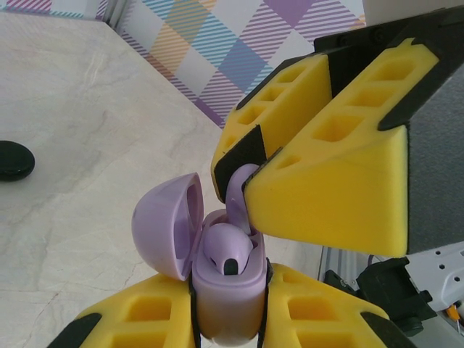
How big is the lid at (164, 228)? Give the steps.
Real span ≈ 2.7 cm
Endpoints: (155, 269), (177, 177)
Span in pixels = √((177 − 155)² + (269 − 177)²) = 95 px
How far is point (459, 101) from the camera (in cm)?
6.0
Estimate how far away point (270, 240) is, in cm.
49.9
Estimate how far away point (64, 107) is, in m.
0.414
